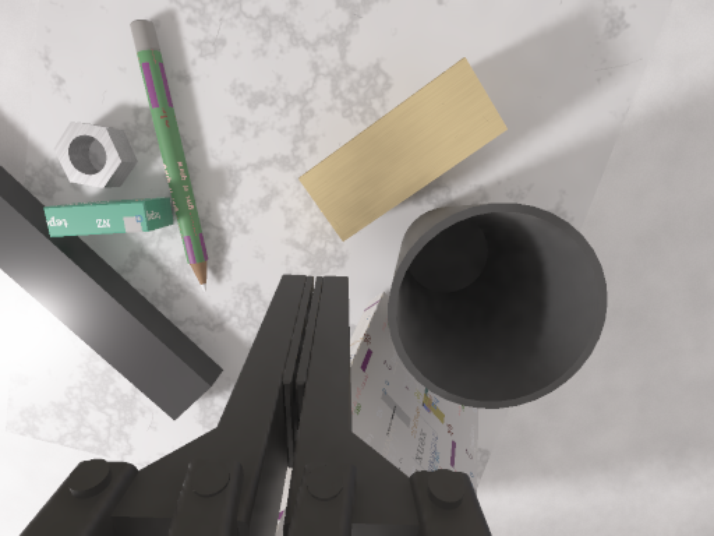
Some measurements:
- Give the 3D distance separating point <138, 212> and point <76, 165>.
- 4.9 cm
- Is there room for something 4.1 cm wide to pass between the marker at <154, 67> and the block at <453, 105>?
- Yes
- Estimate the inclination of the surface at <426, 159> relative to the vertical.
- 90°
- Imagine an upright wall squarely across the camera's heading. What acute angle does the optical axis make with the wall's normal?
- 76°
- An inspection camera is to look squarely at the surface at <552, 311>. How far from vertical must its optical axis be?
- 84°
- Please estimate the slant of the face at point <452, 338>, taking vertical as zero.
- 6°
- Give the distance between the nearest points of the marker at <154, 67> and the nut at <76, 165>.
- 1.8 cm
